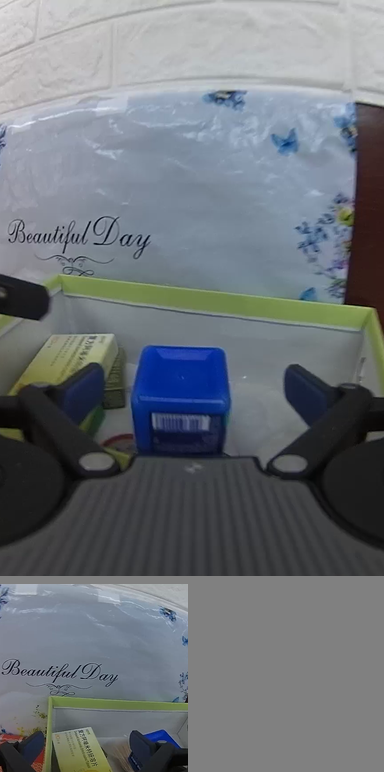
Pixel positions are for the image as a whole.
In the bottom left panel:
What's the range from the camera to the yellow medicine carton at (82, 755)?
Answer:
21.9 centimeters
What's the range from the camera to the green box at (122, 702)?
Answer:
26.7 centimeters
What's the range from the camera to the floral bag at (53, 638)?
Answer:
22.0 centimeters
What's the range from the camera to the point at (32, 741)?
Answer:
10.9 centimeters
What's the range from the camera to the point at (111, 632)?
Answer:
22.7 centimeters
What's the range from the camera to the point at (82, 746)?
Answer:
23.3 centimeters
